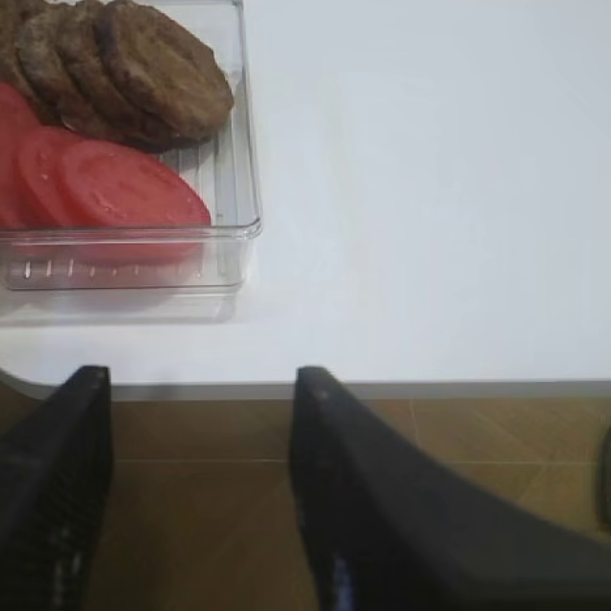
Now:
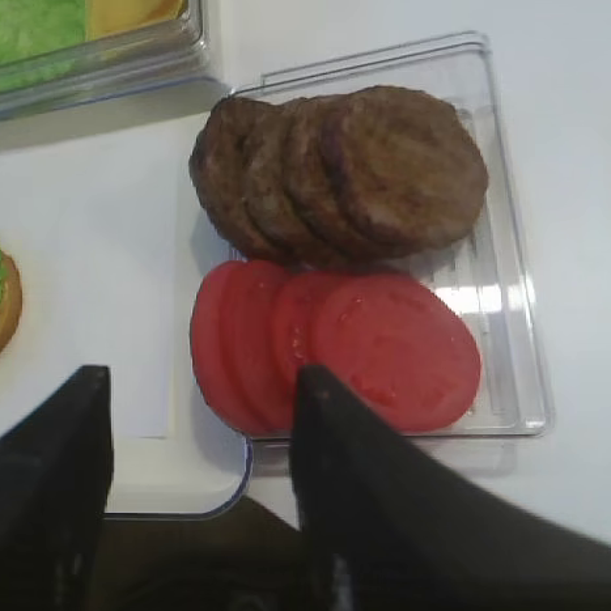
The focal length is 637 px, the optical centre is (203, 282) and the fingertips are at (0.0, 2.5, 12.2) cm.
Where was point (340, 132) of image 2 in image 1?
[114, 10]
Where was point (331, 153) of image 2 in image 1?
[103, 22]
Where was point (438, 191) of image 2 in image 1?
[191, 90]
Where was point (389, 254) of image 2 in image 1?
[142, 127]
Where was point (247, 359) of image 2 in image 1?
out of view
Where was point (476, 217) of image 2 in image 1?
[221, 128]
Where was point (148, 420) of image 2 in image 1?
out of view
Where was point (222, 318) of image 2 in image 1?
out of view
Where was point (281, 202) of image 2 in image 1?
[51, 52]
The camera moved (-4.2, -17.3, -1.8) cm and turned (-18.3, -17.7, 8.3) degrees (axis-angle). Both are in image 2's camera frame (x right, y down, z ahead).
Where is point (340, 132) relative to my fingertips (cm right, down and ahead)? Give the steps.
Same point in image 1: (114, 10)
Lens distortion: small
Without the rotation = (114, 10) rotated by (18.3, 17.7, -8.3) degrees = (252, -272)
Shift in y = -272 - 132 = -404 px
Pixels from centre = -272 - 282 = -554 px
Depth = (focal length · move down - pixels from centre · move ahead) / shift = (637 · (-17.3) - (-554) · (-1.8)) / (-404) = (-11020.1 - 997.2) / (-404) = -12017.3 / (-404) = 29.7 cm
Right of the camera = (x - centre x) · depth / focal length = (340 - 203) · 29.7 / 637 = 6.4 cm
Down from the camera = (y - centre y) · depth / focal length = (132 - 282) · 29.7 / 637 = -7.0 cm
Offset = (right, down, depth) - fingertips = (6.4, -7.0, 29.7) - (0.0, 2.5, 12.2) = (6.4, -9.5, 17.5) cm
Between the fingers? no
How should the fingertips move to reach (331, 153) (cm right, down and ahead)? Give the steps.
Same point in image 1: (103, 22)
Lens distortion: small
Without the rotation = (103, 22) rotated by (18.3, 17.7, -8.3) degrees = (241, -250)
Shift in y = -250 - 153 = -403 px
Pixels from centre = -250 - 282 = -532 px
Depth = (focal length · move down - pixels from centre · move ahead) / shift = (637 · (-17.3) - (-532) · (-1.8)) / (-403) = (-11020.1 - 957.6) / (-403) = -11977.7 / (-403) = 29.7 cm
Right of the camera = (x - centre x) · depth / focal length = (331 - 203) · 29.7 / 637 = 6.0 cm
Down from the camera = (y - centre y) · depth / focal length = (153 - 282) · 29.7 / 637 = -6.0 cm
Offset = (right, down, depth) - fingertips = (6.0, -6.0, 29.7) - (0.0, 2.5, 12.2) = (6.0, -8.5, 17.5) cm
Between the fingers? no
